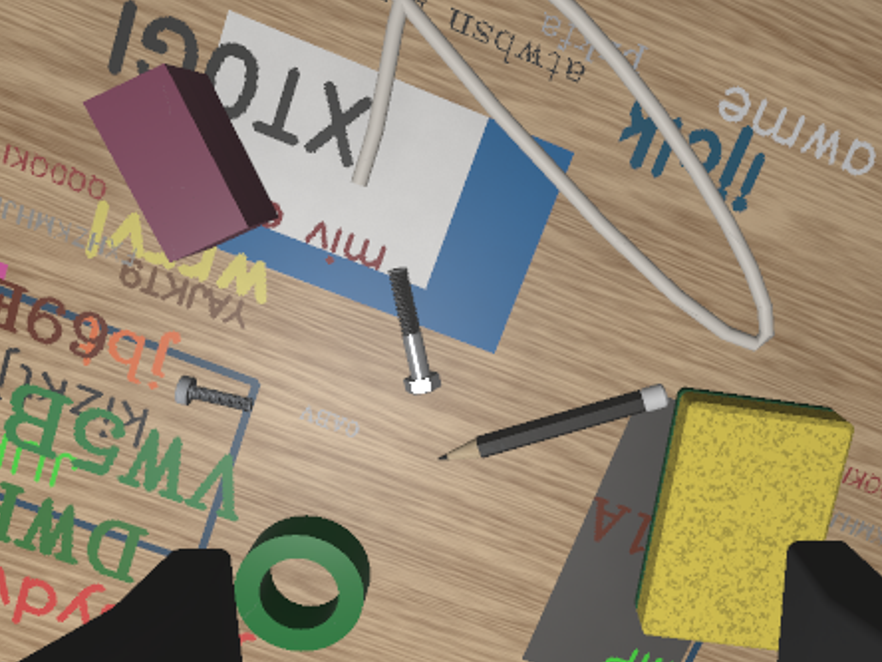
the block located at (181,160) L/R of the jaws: Left.
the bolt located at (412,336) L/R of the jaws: Left.
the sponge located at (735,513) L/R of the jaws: Right.
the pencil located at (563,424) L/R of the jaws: Right.
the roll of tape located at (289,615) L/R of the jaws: Left.
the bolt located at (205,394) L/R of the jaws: Left.
